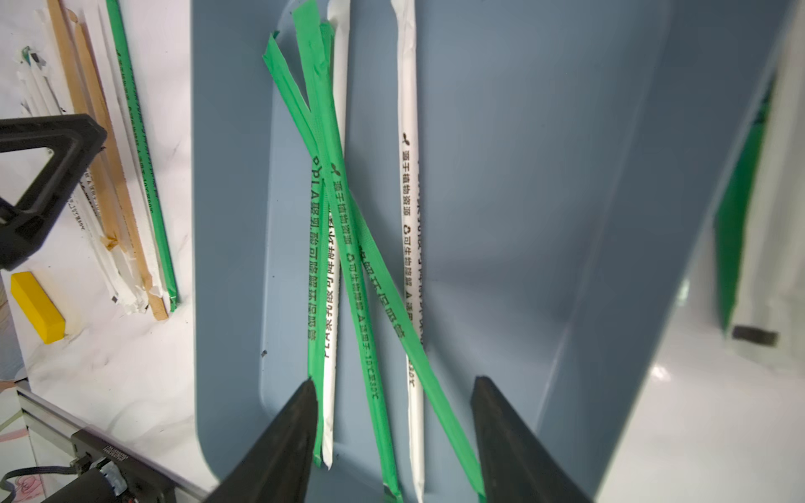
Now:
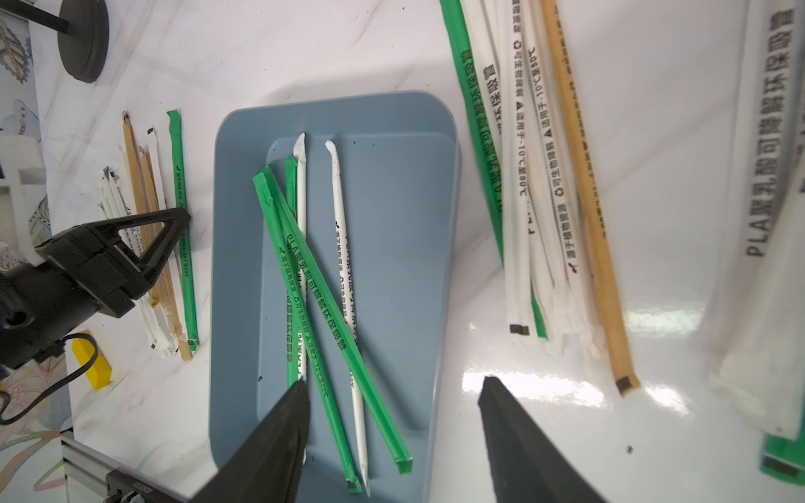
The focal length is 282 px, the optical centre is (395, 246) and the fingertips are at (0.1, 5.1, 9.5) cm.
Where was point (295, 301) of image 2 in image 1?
[324, 257]
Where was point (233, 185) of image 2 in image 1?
[222, 70]
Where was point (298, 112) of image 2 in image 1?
out of view
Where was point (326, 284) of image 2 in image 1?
[374, 242]
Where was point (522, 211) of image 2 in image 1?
out of view
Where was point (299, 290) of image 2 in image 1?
[332, 242]
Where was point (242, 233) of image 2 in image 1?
[239, 147]
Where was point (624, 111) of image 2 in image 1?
out of view
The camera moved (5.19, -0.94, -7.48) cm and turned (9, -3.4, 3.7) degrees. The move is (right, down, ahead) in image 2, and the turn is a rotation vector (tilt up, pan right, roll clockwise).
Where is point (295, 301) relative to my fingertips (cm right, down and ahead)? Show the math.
Same point in image 1: (324, 257)
Lens distortion: small
Without the rotation = (324, 257) rotated by (-9, 3.4, -3.7) degrees = (343, 306)
Disparity in x = 343 - 295 = 48 px
Pixels from centre = 343 - 395 = -52 px
Depth = (focal length * move right - pixels from centre * move ahead) / disparity = (282 * 5.19 - (-52) * (-7.48)) / 48 = (1463.58 - 388.96) / 48 = 1074.62 / 48 = 22.4 cm
Right of the camera ~ -7.9 cm
Down from the camera ~ 4.1 cm
Offset = (right, down, depth) - fingertips = (-7.9, 4.1, 22.4) - (0.1, 5.1, 9.5) = (-8.0, -1.0, 12.9) cm
Between the fingers? no
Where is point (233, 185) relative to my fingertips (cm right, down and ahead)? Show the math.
Same point in image 1: (222, 70)
Lens distortion: small
Without the rotation = (222, 70) rotated by (-9, 3.4, -3.7) degrees = (248, 140)
Disparity in y = 140 - 185 = -45 px
Pixels from centre = 140 - 246 = -106 px
Depth = (focal length * move down - pixels from centre * move ahead) / disparity = (282 * (-0.94) - (-106) * (-7.48)) / (-45) = (-265.08 - 792.88) / (-45) = -1057.96 / (-45) = 23.5 cm
Right of the camera ~ -13.5 cm
Down from the camera ~ -4.7 cm
Offset = (right, down, depth) - fingertips = (-13.5, -4.7, 23.5) - (0.1, 5.1, 9.5) = (-13.6, -9.8, 14.0) cm
Between the fingers? no
